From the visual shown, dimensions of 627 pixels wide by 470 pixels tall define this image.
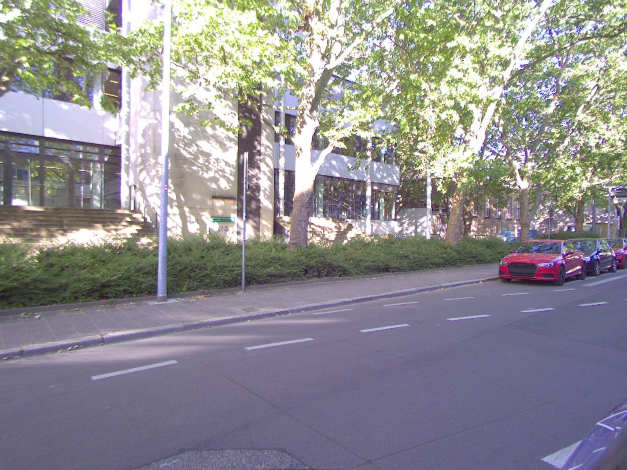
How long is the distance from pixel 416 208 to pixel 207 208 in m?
31.5

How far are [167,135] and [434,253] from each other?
11391 mm

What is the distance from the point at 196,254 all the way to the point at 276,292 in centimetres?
213

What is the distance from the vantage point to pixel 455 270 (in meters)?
15.3

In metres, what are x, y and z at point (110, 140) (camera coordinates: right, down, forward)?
(-10.13, -4.56, 18.96)

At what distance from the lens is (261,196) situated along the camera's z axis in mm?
19329

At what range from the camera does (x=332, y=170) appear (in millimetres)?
29345

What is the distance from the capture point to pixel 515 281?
13160 millimetres

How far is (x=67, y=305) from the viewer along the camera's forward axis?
271 inches

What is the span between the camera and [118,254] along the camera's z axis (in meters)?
8.64

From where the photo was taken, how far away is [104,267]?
7.86m

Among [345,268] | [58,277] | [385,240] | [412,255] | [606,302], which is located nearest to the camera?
[58,277]

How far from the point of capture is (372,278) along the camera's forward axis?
12150mm

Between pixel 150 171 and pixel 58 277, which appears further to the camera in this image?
pixel 150 171

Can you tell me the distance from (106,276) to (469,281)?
34.6 ft

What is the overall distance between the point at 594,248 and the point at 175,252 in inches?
638

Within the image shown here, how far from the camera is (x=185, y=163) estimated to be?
16.6 meters

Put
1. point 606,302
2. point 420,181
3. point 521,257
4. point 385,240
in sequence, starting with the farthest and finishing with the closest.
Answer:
point 420,181, point 385,240, point 521,257, point 606,302

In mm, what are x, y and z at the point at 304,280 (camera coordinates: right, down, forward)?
(-256, 1199, 10639)

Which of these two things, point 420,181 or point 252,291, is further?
point 420,181

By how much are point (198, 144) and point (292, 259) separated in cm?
890

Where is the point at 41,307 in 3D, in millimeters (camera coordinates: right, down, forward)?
(-4751, 1221, 6606)

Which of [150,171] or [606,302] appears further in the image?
[150,171]
